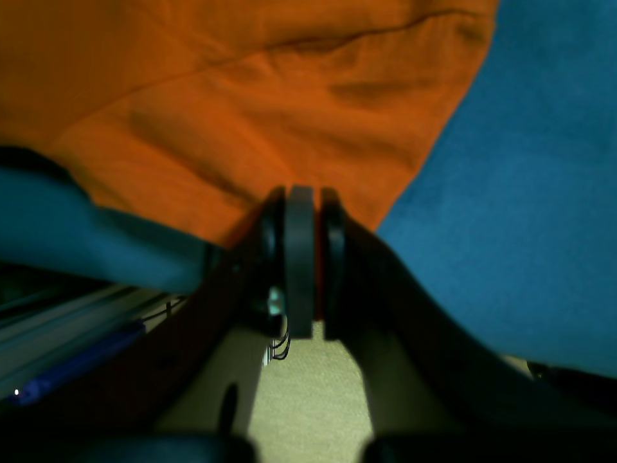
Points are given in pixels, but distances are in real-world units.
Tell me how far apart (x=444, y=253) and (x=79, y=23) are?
19.0 centimetres

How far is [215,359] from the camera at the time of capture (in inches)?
2.41

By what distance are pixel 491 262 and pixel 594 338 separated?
5.2 centimetres

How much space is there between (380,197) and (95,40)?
14.4 cm

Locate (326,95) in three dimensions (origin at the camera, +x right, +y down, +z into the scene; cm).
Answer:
(0.7, -5.1, 13.2)

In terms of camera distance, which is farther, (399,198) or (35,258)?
(35,258)

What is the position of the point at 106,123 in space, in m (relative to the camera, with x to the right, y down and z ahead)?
(-0.092, -0.049, 0.161)

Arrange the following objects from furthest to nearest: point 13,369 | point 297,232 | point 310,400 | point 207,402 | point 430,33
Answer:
point 310,400, point 13,369, point 430,33, point 297,232, point 207,402

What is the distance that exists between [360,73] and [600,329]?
0.461ft

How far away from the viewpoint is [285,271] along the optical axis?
0.096 metres

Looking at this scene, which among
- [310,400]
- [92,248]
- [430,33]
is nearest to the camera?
[430,33]

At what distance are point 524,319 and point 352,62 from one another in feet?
0.412

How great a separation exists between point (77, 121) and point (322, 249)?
0.143m

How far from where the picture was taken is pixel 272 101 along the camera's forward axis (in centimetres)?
13.4

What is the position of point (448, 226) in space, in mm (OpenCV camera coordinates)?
(59, -2, 146)

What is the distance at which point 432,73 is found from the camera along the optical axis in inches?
5.29

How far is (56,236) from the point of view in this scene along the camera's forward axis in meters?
0.201

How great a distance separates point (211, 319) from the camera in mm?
68

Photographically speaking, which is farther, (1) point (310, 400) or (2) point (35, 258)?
(1) point (310, 400)

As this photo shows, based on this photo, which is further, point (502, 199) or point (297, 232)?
point (502, 199)

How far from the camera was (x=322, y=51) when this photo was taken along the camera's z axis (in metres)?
0.133

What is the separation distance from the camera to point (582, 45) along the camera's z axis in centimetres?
12.6

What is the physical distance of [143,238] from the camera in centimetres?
18.8
